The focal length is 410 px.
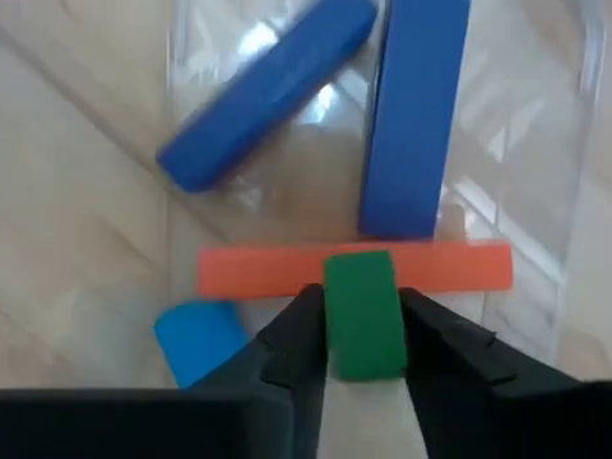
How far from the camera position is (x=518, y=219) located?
0.149 metres

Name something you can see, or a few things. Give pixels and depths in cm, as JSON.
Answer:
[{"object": "small green block", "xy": [364, 313], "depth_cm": 8.0}, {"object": "orange bar", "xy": [453, 268], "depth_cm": 12.0}]

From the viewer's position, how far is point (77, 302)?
156 millimetres

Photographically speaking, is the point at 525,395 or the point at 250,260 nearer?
the point at 525,395

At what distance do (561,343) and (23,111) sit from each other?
0.215 m

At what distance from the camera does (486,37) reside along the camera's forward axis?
0.460 ft

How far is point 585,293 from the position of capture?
15.3cm

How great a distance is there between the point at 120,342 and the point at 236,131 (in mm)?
95

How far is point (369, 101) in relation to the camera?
14.4 centimetres

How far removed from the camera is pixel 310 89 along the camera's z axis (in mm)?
122

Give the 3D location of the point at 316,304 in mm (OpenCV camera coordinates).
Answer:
(3, 17, 92)

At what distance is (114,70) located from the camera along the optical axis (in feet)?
0.471

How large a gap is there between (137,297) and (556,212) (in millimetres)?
159

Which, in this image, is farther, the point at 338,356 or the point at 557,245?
the point at 557,245

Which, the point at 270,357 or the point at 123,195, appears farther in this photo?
the point at 123,195

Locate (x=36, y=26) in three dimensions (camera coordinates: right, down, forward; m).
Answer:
(-0.090, -0.068, 0.142)

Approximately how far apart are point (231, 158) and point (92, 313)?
0.280 feet

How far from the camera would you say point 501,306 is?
154mm
